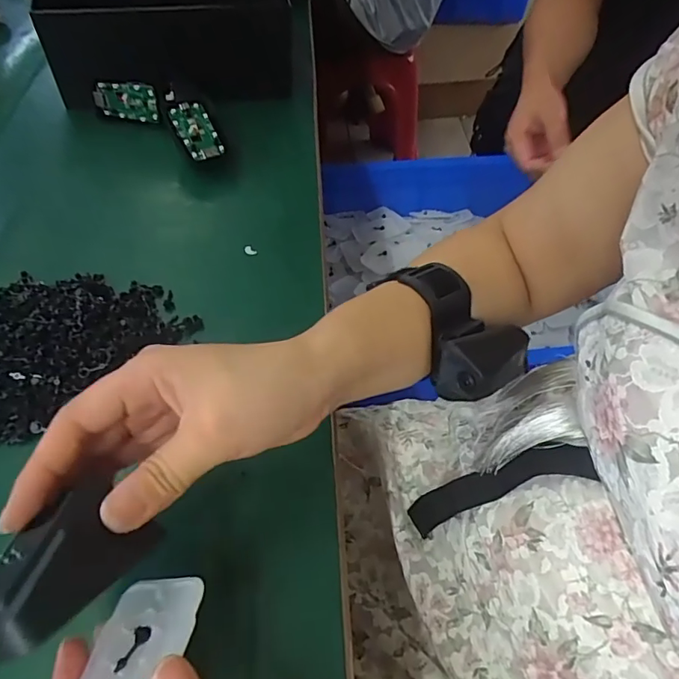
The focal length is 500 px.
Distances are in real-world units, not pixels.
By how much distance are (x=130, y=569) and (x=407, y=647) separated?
20.3 centimetres

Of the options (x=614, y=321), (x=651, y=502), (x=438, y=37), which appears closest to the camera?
(x=651, y=502)

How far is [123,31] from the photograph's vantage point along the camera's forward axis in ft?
1.463

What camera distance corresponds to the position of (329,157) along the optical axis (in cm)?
163.4

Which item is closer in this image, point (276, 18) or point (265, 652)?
point (265, 652)

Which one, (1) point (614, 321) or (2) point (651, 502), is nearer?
(2) point (651, 502)

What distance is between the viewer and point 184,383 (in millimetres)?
215

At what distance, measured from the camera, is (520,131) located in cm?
63.6

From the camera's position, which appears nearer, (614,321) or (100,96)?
(614,321)

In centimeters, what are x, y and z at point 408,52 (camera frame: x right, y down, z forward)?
(16.0, -66.4, 116.5)

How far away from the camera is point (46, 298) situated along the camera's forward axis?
33.4 cm

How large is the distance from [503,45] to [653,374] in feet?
5.553

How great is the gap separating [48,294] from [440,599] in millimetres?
327

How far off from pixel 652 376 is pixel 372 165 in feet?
2.075

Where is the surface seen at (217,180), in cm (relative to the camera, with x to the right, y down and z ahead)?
(-10.6, -13.8, 43.8)

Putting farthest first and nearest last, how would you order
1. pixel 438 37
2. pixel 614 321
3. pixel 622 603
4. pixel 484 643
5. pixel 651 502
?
pixel 438 37
pixel 484 643
pixel 622 603
pixel 614 321
pixel 651 502

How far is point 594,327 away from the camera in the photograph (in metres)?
0.249

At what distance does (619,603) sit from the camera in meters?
0.244

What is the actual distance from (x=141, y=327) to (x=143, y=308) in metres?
0.019

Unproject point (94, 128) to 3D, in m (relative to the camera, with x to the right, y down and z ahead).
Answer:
(-0.234, -0.201, 0.480)

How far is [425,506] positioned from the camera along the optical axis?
352mm

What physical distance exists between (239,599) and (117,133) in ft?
1.408

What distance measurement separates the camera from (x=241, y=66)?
1.622ft
